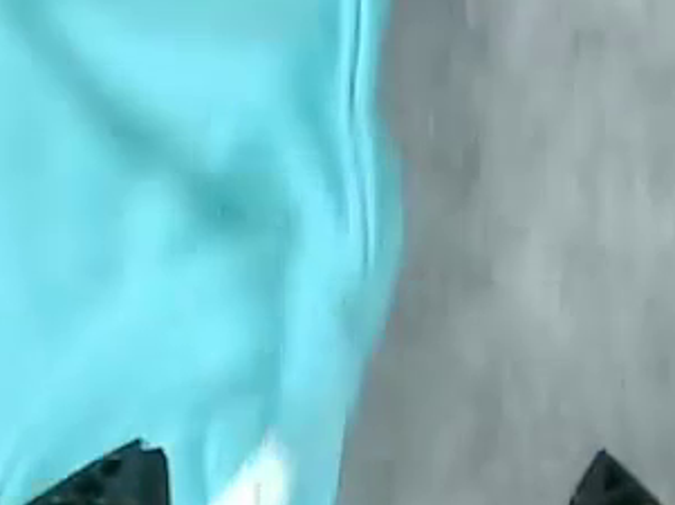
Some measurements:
How far is the spot at (x=66, y=162) to the spot at (x=539, y=270)? [cm] Leave out the unit.

9.6

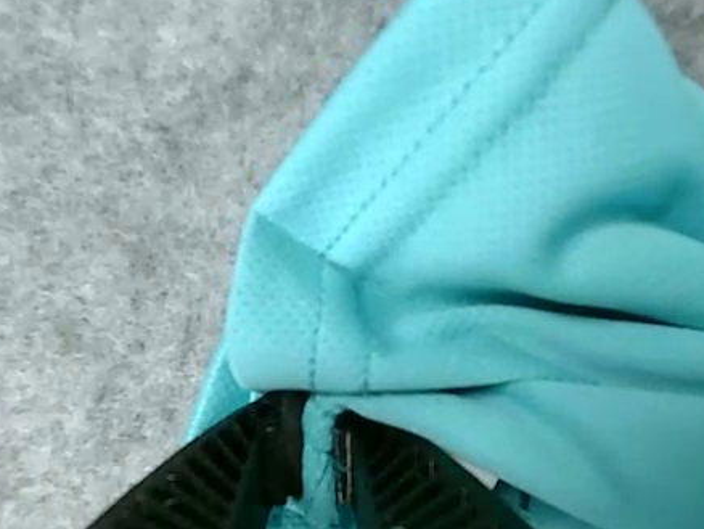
How far is the spot at (x=82, y=203) to the spot at (x=122, y=52)? [cm] Leave out the unit.

2.5

